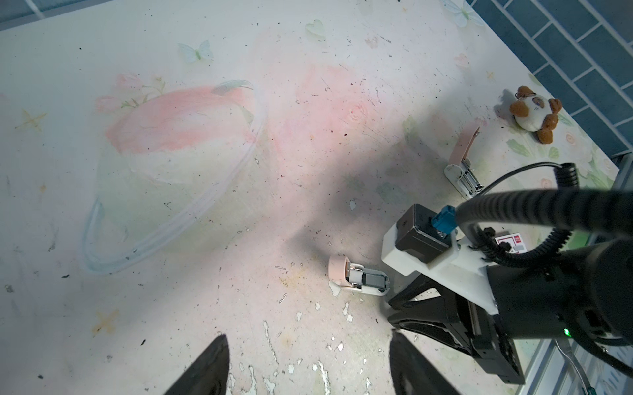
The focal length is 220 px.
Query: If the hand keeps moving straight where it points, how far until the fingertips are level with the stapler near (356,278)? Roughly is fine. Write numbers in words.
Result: thirteen centimetres
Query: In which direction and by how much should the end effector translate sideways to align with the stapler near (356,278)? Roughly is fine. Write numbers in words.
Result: six centimetres to the right
